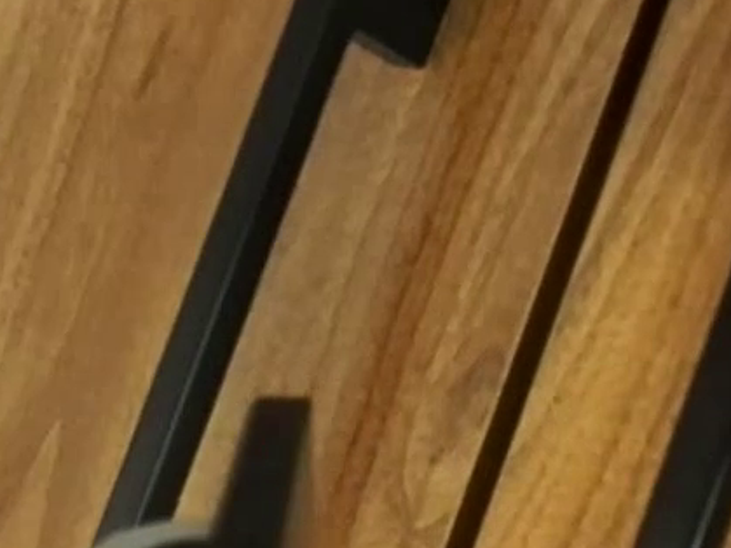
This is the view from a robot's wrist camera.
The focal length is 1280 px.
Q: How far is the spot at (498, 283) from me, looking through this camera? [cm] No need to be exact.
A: 24 cm
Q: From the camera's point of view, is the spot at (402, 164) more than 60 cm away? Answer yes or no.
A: no
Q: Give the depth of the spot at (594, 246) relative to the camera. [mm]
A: 230 mm
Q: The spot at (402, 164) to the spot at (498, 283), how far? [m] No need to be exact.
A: 0.04 m
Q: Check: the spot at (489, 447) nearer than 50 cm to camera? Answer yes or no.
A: yes
